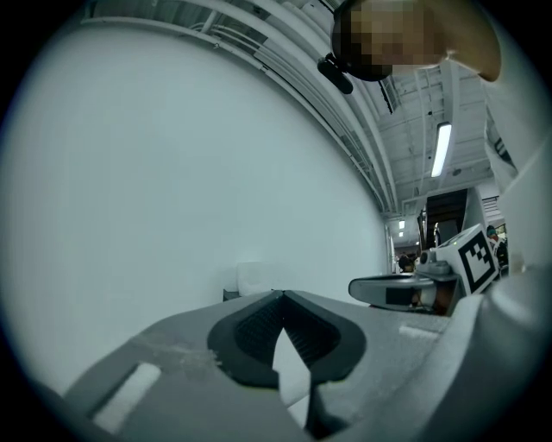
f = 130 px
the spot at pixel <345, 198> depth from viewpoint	1.23 m
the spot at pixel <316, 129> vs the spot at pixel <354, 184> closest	the spot at pixel <316, 129>
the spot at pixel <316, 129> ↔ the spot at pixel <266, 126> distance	0.81 m
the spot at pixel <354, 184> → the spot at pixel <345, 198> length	0.61 m
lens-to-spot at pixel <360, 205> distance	1.65 m
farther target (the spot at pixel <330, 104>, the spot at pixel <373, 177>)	the spot at pixel <373, 177>
